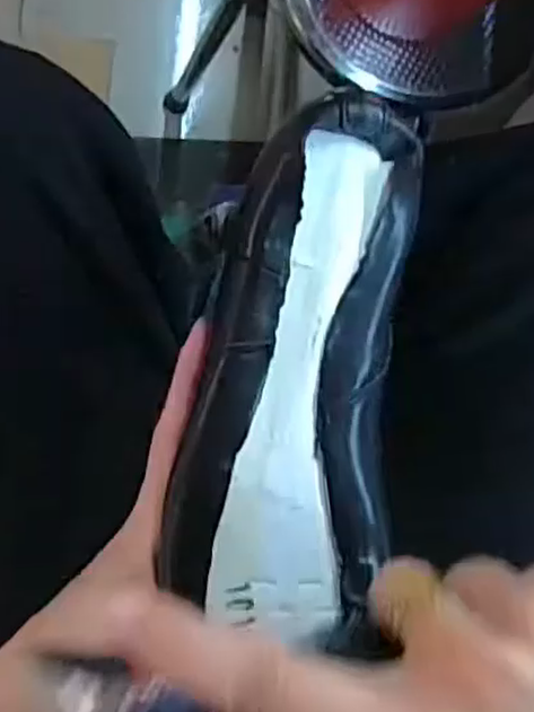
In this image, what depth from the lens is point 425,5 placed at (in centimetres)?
66.8

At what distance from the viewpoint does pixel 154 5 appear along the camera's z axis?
1.099 m

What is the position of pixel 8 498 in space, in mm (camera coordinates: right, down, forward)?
(-142, 77, 429)

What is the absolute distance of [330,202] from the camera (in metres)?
0.277

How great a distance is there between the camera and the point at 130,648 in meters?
0.198

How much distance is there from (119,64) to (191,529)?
1003mm

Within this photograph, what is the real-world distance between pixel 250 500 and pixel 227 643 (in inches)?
3.26

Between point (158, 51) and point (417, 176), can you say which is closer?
point (417, 176)

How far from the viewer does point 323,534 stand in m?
0.282

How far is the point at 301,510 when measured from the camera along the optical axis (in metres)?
0.279

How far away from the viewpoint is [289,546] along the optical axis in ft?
0.922

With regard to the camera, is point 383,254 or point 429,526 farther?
point 429,526

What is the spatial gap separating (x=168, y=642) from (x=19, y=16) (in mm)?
1098

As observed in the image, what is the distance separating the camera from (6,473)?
42.7 centimetres

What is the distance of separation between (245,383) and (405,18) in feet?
1.717

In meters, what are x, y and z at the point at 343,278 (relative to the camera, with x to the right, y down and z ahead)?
(0.028, -0.029, 0.281)

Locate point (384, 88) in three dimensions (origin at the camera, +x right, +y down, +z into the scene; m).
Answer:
(0.108, -0.248, 0.706)

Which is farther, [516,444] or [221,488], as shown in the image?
[516,444]

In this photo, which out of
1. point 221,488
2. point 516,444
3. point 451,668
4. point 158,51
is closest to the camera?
point 451,668

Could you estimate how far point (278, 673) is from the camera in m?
0.188

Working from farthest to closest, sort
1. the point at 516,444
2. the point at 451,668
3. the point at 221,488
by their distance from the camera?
the point at 516,444 > the point at 221,488 > the point at 451,668

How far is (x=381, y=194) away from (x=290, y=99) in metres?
0.951

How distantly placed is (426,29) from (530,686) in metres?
0.626
